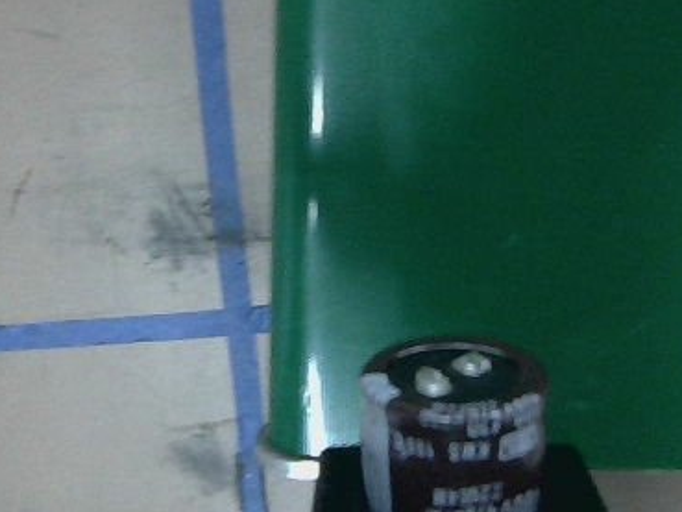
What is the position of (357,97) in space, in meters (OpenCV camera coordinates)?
(0.004, -0.039, 0.208)

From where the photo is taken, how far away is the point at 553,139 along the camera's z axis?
208 mm

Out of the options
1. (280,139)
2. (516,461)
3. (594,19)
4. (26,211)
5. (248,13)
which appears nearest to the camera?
(516,461)

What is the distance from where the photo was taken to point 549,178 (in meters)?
0.21

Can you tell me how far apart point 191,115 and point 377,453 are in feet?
0.57

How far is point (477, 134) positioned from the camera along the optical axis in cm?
20.9

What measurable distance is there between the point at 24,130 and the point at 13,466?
0.13 m

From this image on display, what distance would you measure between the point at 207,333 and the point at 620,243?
0.504 ft

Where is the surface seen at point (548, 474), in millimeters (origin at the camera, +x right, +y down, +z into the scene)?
(35, 37, 146)

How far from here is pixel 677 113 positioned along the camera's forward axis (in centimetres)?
20.5

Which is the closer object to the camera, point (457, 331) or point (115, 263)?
point (457, 331)

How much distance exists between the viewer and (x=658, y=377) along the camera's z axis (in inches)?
8.84

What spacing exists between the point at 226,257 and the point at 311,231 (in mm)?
86

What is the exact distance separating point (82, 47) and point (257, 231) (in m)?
0.08

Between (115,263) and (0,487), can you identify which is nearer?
(115,263)

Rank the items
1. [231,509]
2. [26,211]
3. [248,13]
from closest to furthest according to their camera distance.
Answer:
[248,13] → [26,211] → [231,509]

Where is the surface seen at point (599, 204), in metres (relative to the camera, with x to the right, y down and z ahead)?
(0.065, -0.013, 0.212)

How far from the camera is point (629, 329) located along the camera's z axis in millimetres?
222

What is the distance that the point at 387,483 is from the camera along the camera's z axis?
138 millimetres

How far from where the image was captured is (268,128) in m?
0.28

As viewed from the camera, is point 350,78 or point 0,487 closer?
point 350,78

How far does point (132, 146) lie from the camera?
0.29m
